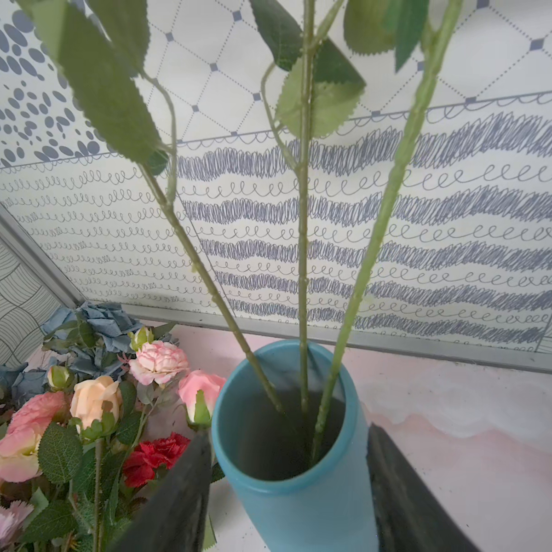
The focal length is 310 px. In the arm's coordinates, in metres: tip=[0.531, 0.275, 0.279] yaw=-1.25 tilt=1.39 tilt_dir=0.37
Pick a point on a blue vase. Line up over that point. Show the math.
Blue vase: pixel (309, 512)
Where the gripper would land: (315, 511)
Offset right in the picture ≈ -0.003 m
Offset up in the picture ≈ 0.002 m
Picture right, in the arm's axes = (cos(yaw), sin(yaw)) = (cos(-1.25), sin(-1.25)) = (0.315, -0.949)
Picture up, in the arm's axes = (-sin(yaw), cos(yaw)) = (0.949, 0.315)
Move = offset right × picture right + offset up × picture up = -0.003 × (0.315, -0.949) + 0.002 × (0.949, 0.315) = (0.001, 0.003) m
Target = tip + move = (0.531, 0.275) + (0.001, 0.003) = (0.532, 0.278) m
Distance to move = √(0.001² + 0.003²) = 0.003 m
Already lined up (within 0.02 m)? 0.003 < 0.02, so yes
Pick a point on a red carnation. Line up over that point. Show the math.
Red carnation: pixel (156, 453)
Where the gripper would land: (315, 511)
Offset right in the picture ≈ -0.173 m
Offset up in the picture ≈ 0.092 m
Picture right, in the arm's axes = (cos(yaw), sin(yaw)) = (cos(-1.25), sin(-1.25)) = (0.315, -0.949)
Picture up, in the arm's axes = (-sin(yaw), cos(yaw)) = (0.949, 0.315)
Move = offset right × picture right + offset up × picture up = -0.173 × (0.315, -0.949) + 0.092 × (0.949, 0.315) = (0.033, 0.193) m
Target = tip + move = (0.531, 0.275) + (0.033, 0.193) = (0.564, 0.468) m
Distance to move = √(0.033² + 0.193²) = 0.196 m
Already lined up (within 0.02 m)? 0.196 ≥ 0.02, so no
